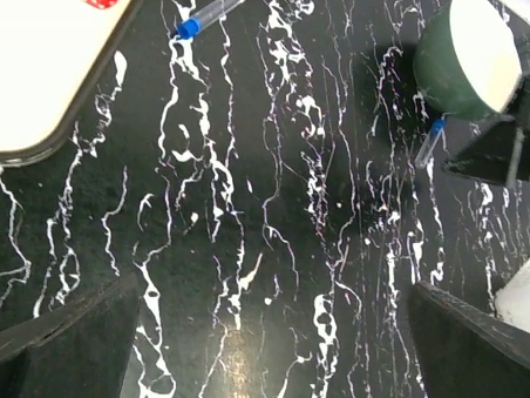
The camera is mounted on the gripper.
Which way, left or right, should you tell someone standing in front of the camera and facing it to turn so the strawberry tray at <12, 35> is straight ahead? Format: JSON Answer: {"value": "right"}
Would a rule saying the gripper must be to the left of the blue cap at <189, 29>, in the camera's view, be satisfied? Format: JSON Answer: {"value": "no"}
